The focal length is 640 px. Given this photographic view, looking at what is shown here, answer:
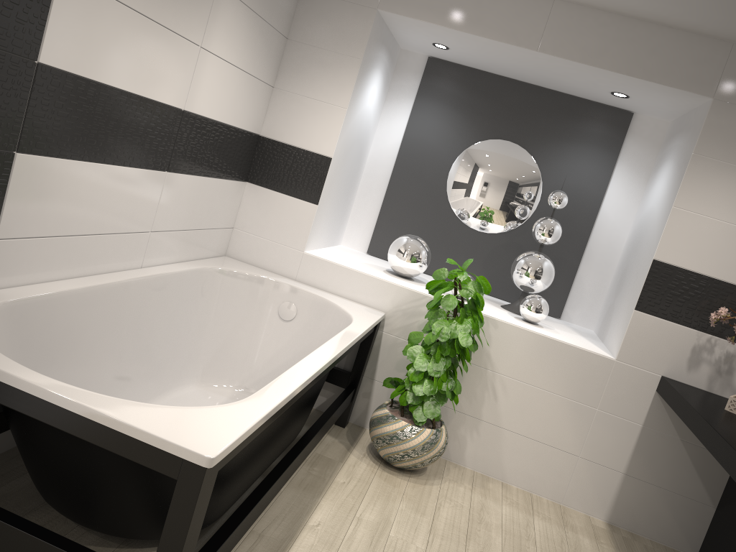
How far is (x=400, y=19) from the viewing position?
11.6ft

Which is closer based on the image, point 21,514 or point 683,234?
point 21,514

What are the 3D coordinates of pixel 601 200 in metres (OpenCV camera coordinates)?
(1.49, -0.35, 4.07)

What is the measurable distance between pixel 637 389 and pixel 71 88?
9.68 ft

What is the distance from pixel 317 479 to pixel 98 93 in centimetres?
186

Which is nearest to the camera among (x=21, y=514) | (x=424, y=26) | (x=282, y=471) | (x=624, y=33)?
(x=21, y=514)

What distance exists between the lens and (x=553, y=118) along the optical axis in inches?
162

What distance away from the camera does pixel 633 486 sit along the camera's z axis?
3.35m

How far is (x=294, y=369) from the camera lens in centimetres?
217

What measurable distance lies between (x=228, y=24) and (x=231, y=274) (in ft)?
4.19

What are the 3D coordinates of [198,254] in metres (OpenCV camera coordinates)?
(-0.90, 0.00, 3.40)

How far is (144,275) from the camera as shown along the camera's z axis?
276cm

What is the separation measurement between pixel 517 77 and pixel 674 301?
1.72 metres

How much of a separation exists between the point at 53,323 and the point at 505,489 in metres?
2.41

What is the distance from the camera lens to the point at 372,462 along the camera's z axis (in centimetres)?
324

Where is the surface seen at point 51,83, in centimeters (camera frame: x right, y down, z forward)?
(-99, -54, 199)

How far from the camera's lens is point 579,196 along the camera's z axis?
4099mm

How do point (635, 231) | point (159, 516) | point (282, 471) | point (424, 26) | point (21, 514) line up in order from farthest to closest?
1. point (635, 231)
2. point (424, 26)
3. point (282, 471)
4. point (21, 514)
5. point (159, 516)

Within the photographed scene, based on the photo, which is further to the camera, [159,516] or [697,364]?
[697,364]

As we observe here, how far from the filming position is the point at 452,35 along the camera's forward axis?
353cm

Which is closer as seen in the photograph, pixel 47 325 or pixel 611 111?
pixel 47 325

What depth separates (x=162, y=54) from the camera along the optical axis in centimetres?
250

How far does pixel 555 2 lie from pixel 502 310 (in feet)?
5.63
